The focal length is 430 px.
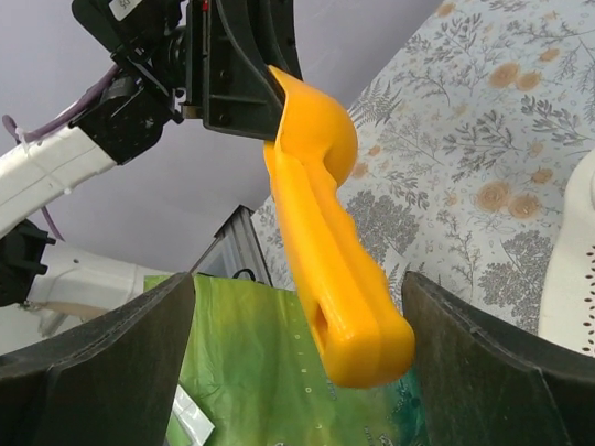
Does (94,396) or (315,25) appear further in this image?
(315,25)

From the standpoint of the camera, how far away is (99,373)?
8.0 cm

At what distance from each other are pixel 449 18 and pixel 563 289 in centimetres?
56.2

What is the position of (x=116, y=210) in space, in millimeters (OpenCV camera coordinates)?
(-354, -24, 846)

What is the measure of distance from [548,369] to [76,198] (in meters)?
0.874

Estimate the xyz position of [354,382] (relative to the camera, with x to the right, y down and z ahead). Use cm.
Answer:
(1.5, 4.1, 11.2)

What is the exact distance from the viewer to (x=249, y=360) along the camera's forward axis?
0.286 meters

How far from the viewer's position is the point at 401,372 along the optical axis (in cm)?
11.3

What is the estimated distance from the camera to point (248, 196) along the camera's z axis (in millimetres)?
914

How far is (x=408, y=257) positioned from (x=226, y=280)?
0.969 feet

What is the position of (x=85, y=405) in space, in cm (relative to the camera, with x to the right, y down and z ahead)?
(-3.7, 3.2, 7.5)

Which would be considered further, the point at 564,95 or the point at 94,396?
the point at 564,95

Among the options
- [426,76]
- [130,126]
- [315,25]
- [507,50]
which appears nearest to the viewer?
[130,126]

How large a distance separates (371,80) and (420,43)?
0.429ft

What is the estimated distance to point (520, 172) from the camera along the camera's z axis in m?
0.483

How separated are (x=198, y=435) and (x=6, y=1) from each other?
665 mm

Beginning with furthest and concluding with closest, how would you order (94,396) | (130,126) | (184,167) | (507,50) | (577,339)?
1. (184,167)
2. (507,50)
3. (130,126)
4. (577,339)
5. (94,396)

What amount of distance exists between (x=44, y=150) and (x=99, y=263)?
19.6 centimetres

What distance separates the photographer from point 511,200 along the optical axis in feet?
1.560

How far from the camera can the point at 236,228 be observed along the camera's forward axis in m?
0.909

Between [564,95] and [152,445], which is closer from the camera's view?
[152,445]

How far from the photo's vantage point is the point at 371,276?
0.124 meters

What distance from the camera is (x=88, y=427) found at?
76 mm
